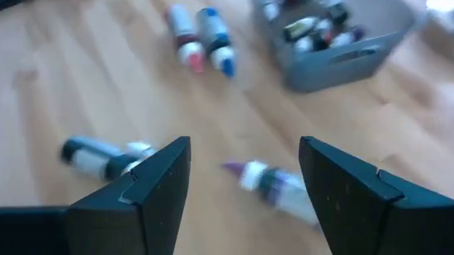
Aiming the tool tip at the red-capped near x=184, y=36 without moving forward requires 7cm to the left and 2cm up.
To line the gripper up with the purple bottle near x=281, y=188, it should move 4cm to the right and 10cm down.
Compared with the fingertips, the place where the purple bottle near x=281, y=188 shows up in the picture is lower.
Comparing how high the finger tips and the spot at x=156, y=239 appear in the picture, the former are higher.
